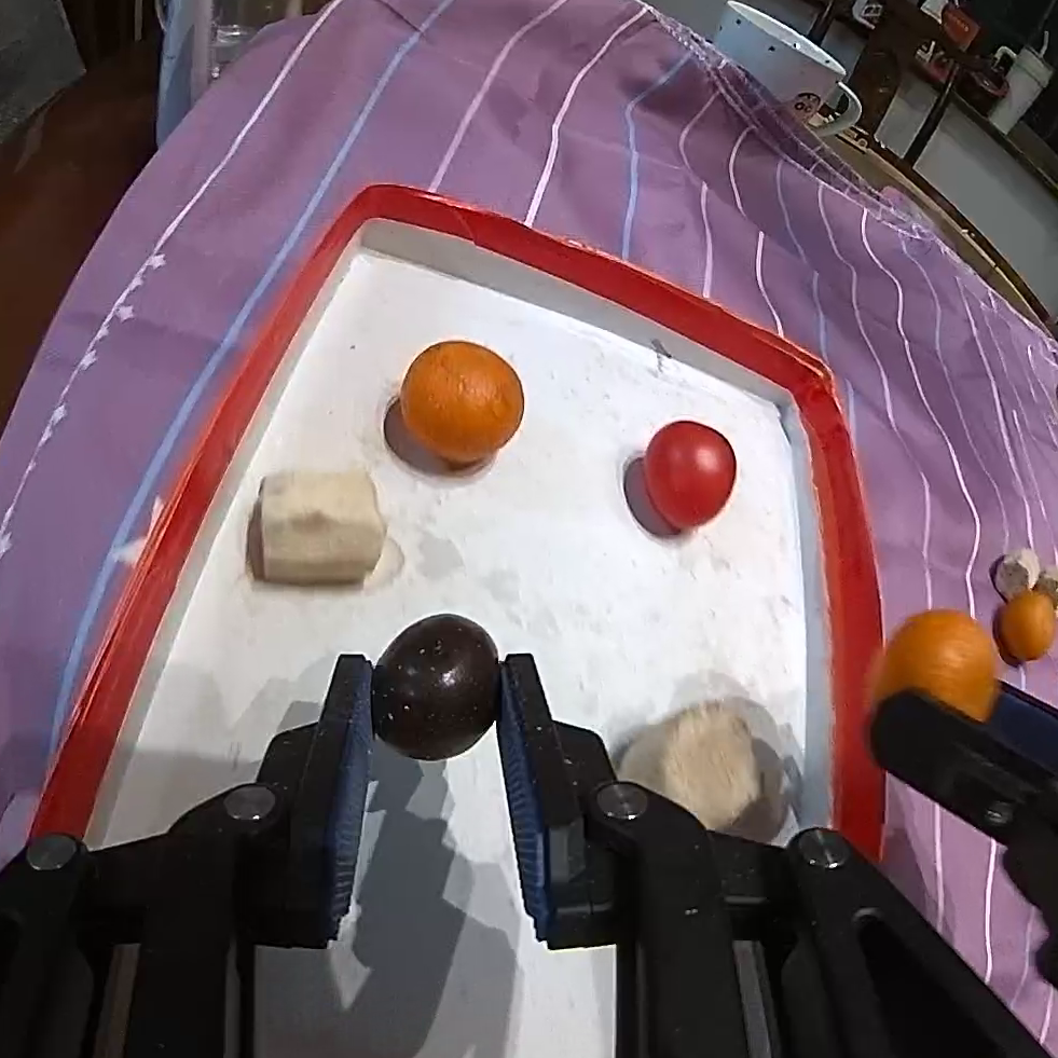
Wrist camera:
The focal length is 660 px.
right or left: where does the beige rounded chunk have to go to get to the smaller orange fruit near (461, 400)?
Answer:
left
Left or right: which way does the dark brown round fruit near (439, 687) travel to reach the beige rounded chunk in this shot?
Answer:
right
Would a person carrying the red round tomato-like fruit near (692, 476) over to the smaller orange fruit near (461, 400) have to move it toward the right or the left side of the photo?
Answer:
left
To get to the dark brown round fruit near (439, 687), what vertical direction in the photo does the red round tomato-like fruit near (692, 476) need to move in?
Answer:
down
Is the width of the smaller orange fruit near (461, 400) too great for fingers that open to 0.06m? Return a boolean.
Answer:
false
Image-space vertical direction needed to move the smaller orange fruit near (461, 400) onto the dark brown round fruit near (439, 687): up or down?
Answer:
down
